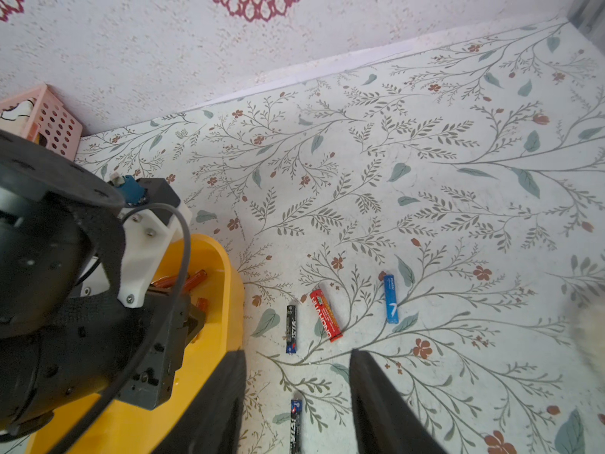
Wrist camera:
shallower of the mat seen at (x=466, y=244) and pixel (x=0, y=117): mat seen at (x=466, y=244)
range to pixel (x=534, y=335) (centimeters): 22
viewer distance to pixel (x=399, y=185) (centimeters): 31
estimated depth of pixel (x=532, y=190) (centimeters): 27
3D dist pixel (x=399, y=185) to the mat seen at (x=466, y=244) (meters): 0.09
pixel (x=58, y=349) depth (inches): 4
